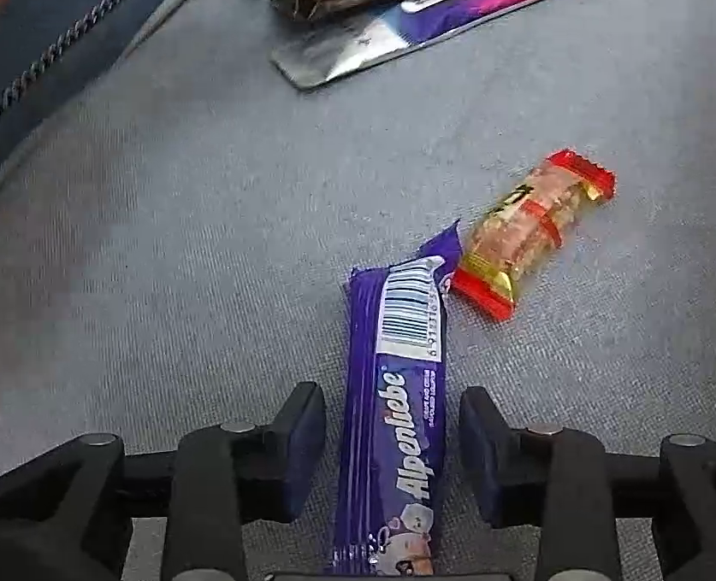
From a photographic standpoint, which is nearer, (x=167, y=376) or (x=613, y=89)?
(x=167, y=376)

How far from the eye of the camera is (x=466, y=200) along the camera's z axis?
8.29 inches

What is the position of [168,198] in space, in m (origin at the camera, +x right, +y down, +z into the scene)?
(-0.070, -0.033, 0.228)

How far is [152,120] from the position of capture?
0.254 m

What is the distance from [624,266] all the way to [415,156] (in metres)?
0.083

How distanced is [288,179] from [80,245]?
8.1 cm

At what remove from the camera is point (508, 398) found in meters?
0.172

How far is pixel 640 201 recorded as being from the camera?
20.3 cm

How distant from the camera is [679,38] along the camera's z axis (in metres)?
0.249

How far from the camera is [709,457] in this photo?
8.1 cm

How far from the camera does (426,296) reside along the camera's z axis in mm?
154

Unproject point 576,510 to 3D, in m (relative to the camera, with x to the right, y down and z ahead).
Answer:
(0.027, 0.028, 0.073)

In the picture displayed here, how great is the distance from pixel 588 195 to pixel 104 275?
16.7cm

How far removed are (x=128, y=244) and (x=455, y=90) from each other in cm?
13.9

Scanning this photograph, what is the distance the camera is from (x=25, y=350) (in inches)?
7.73

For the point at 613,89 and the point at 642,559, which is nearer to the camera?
the point at 642,559

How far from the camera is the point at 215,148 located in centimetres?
24.0

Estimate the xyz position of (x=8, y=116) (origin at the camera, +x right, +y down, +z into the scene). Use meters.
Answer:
(-0.150, -0.071, 0.236)

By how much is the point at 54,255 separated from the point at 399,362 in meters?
0.147

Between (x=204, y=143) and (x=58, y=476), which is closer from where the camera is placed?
(x=58, y=476)

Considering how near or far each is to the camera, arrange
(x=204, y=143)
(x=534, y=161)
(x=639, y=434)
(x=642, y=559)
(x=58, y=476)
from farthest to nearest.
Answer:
(x=204, y=143) → (x=534, y=161) → (x=639, y=434) → (x=642, y=559) → (x=58, y=476)

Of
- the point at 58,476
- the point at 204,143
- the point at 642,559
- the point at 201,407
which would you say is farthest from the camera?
the point at 204,143
